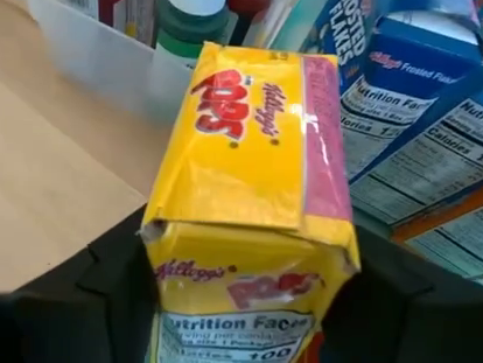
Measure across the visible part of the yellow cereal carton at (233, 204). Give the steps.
Physical size ≈ 3.8 cm
Endpoints: (148, 204), (349, 204)
Size in the image = 349 − 148 = 201 px
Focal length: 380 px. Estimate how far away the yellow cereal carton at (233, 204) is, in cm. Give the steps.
Distance = focal length × physical size / size in the image = 380 × 3.8 / 201 = 7.2 cm
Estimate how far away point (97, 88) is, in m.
0.226
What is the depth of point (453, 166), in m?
0.166
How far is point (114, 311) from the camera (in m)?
0.062
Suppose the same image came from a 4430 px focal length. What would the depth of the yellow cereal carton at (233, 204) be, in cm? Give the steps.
Distance = focal length × physical size / size in the image = 4430 × 3.8 / 201 = 83.8 cm
